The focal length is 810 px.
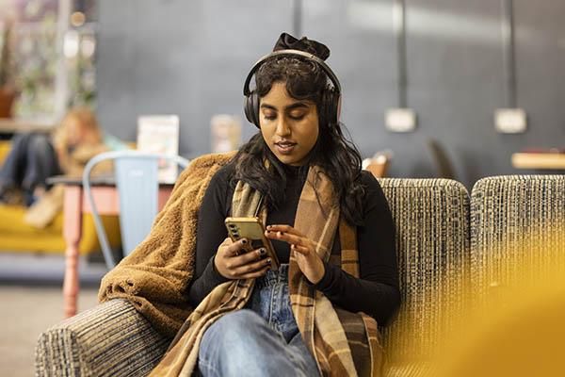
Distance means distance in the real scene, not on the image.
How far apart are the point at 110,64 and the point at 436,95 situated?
2.22 meters

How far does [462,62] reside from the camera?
4.97m

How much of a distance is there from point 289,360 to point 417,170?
3834mm

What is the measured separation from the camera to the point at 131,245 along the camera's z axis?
3102 mm

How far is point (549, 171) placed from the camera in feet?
15.4

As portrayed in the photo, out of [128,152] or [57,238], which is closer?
[128,152]

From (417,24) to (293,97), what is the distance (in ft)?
12.0

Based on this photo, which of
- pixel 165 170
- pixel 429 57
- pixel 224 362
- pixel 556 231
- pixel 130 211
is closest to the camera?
pixel 224 362

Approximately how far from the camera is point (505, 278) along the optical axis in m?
1.64

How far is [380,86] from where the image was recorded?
5.10m

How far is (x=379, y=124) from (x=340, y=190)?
139 inches

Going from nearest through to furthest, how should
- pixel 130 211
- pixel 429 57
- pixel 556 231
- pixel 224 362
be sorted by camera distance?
pixel 224 362 → pixel 556 231 → pixel 130 211 → pixel 429 57

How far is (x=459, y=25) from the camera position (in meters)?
4.98

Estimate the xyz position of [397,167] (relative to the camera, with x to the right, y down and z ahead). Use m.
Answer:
(0.72, -0.13, 5.06)

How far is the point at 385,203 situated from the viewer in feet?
5.47

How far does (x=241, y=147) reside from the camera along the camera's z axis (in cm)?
173

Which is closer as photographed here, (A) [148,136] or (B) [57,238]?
(A) [148,136]

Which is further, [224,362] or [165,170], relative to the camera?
[165,170]

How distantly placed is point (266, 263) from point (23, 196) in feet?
14.8

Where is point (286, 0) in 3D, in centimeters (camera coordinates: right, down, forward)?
(3, -122, 524)

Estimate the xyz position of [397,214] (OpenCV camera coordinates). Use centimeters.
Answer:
(25, 6, 173)

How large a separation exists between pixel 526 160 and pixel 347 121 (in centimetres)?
136

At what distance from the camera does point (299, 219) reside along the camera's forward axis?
5.28 feet
